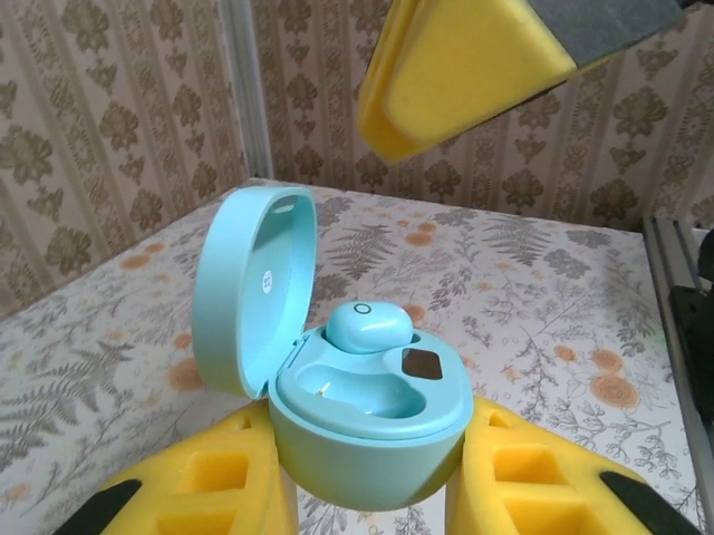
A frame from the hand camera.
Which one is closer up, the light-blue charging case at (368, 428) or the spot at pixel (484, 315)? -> the light-blue charging case at (368, 428)
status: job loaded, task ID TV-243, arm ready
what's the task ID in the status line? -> The task ID is TV-243.
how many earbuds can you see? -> There is one earbud visible.
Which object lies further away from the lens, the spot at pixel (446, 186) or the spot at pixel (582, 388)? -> the spot at pixel (446, 186)
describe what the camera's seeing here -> Yellow gripper fingers are holding an open light-blue earbud case with one earbud in it, above a surface with a floral print and in front of patterned wallpaper.
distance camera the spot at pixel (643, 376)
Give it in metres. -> 0.408 m
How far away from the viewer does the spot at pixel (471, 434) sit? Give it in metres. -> 0.073 m
